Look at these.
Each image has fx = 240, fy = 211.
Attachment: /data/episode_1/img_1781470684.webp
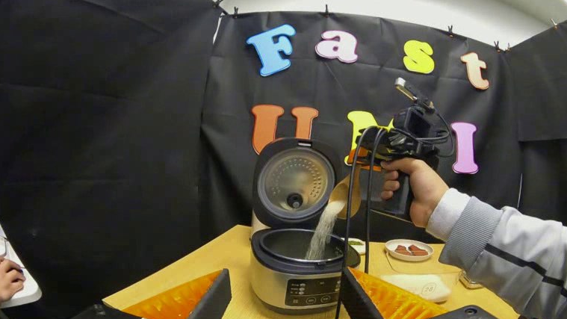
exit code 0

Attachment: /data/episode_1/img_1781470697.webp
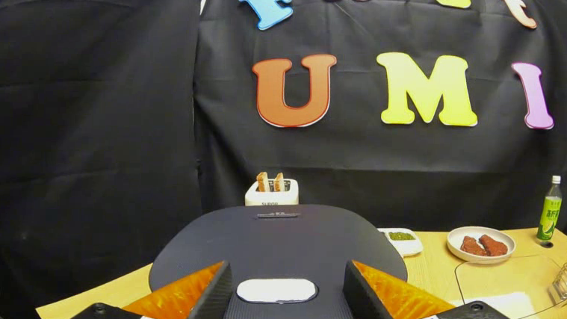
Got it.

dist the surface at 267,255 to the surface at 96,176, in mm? Roughly 757 millimeters in a straight line.
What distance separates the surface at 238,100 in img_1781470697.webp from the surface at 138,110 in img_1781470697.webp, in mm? Around 382 millimeters.
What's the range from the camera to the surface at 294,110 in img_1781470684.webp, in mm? Somewhere near 1098 millimeters.
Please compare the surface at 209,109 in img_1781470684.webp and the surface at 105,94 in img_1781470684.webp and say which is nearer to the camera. The surface at 105,94 in img_1781470684.webp, by the look of it.
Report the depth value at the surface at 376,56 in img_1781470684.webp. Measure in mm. Roughly 1061 millimeters from the viewpoint.
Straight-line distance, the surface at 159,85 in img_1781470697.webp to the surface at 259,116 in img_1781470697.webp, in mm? About 416 millimeters, straight-line.
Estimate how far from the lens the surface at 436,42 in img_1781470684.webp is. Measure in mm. Somewhere near 1006 millimeters.
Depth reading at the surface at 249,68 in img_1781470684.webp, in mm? 1155 millimeters or so.
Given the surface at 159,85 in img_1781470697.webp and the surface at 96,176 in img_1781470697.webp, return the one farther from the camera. The surface at 159,85 in img_1781470697.webp is the more distant one.
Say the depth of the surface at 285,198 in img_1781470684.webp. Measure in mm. Close to 600 millimeters.
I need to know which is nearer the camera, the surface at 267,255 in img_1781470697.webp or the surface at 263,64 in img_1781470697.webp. The surface at 267,255 in img_1781470697.webp is nearer.
